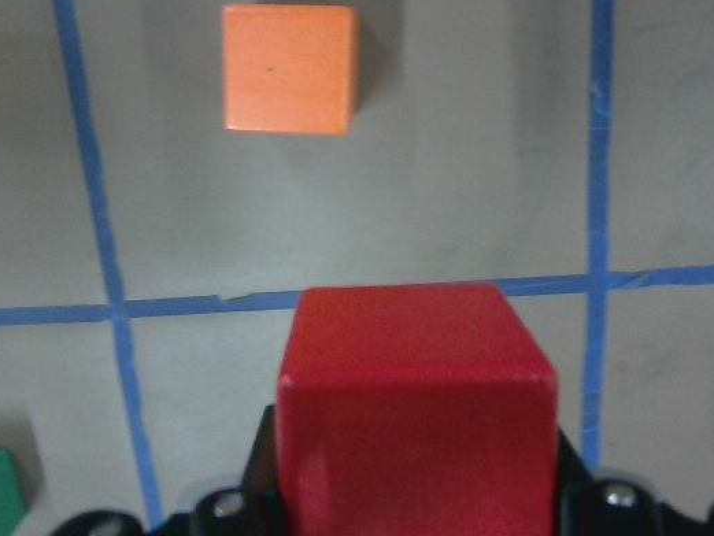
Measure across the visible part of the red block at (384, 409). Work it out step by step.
True size: about 5.2 cm
Edges: (277, 409), (555, 409)
Apparent size = 555 - 277 = 278 px
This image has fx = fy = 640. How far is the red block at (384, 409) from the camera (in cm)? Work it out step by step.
Depth = focal length * true size / apparent size = 640 * 5.2 / 278 = 12.0 cm
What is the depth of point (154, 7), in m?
0.29
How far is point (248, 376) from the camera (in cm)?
34.0
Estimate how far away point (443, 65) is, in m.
0.29
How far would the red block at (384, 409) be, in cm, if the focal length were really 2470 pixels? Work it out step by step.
Depth = focal length * true size / apparent size = 2470 * 5.2 / 278 = 46.2 cm
